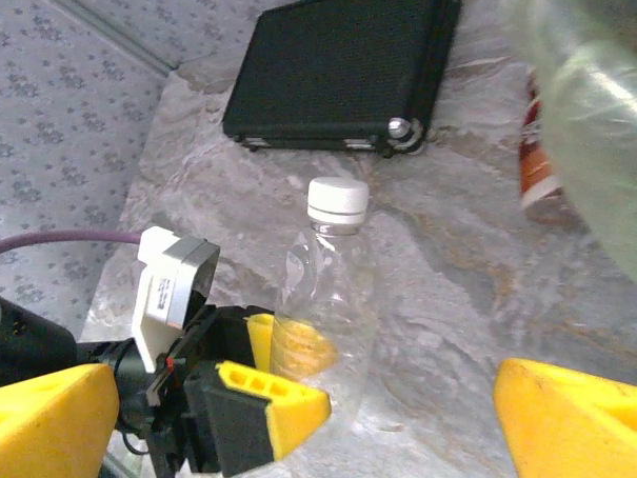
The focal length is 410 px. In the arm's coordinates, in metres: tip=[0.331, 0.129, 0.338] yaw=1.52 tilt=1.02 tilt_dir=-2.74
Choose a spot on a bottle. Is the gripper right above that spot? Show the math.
Bottle: at (324, 330)
Going straight down, the gripper lands at: (535, 400)
Gap right in the image ≈ -0.073 m
Gap up in the image ≈ 0.038 m
Image right, in the arm's axes = (cos(yaw), sin(yaw)) = (cos(1.52), sin(1.52)) = (0.051, 0.999)
Image up, in the arm's axes = (-sin(yaw), cos(yaw)) = (-0.999, 0.051)
Move = gap right × image right + gap up × image up = -0.073 × (0.051, 0.999) + 0.038 × (-0.999, 0.051) = (-0.042, -0.071) m
Goal = tip + move = (0.331, 0.129) + (-0.042, -0.071) = (0.289, 0.058) m
Length of the move = √((-0.042)² + (-0.071)²) = 0.082 m
Lined up (within 0.02 m)? 0.082 ≥ 0.02, so no
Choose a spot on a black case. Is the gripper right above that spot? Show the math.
Black case: at (340, 73)
Going straight down, the gripper lands at: (535, 400)
Gap right in the image ≈ -0.114 m
Gap up in the image ≈ 0.357 m
Image right, in the arm's axes = (cos(yaw), sin(yaw)) = (cos(1.52), sin(1.52)) = (0.051, 0.999)
Image up, in the arm's axes = (-sin(yaw), cos(yaw)) = (-0.999, 0.051)
Move = gap right × image right + gap up × image up = -0.114 × (0.051, 0.999) + 0.357 × (-0.999, 0.051) = (-0.362, -0.096) m
Goal = tip + move = (0.331, 0.129) + (-0.362, -0.096) = (-0.031, 0.033) m
Length of the move = √((-0.362)² + (-0.096)²) = 0.375 m
Lined up (within 0.02 m)? 0.375 ≥ 0.02, so no
